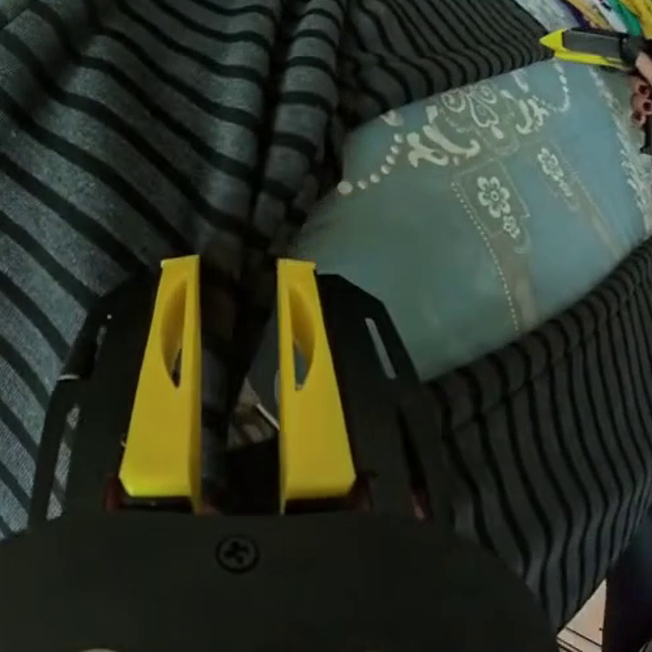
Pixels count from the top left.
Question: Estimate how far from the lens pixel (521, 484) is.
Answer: 41.3 cm

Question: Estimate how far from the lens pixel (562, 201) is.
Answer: 52.8 cm

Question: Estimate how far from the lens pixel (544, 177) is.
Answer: 51.8 cm

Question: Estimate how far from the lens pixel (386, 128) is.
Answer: 41.3 cm

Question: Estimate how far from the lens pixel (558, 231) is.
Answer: 51.1 cm

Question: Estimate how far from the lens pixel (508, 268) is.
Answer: 45.8 cm

